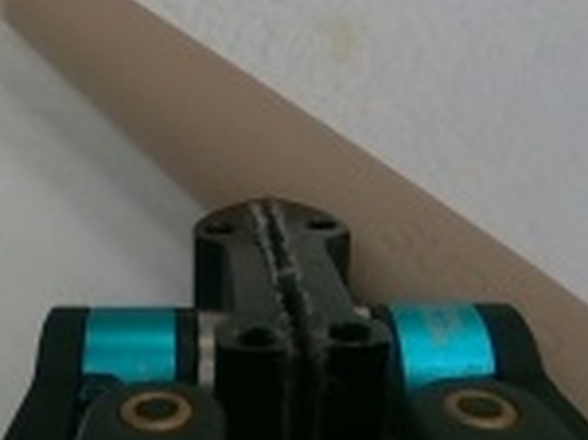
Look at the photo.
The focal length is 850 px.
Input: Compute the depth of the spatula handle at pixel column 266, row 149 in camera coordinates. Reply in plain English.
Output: It's about 10.0 centimetres away.
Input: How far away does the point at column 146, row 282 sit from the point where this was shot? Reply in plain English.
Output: Around 12.1 centimetres.
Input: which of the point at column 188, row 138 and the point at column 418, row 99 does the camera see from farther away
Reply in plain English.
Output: The point at column 418, row 99 lies farther out.
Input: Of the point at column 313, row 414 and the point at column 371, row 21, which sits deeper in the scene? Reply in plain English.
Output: My answer is the point at column 371, row 21.
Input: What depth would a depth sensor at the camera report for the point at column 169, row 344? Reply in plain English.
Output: 8.0 centimetres or so.
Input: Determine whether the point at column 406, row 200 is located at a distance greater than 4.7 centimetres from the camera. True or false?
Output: true
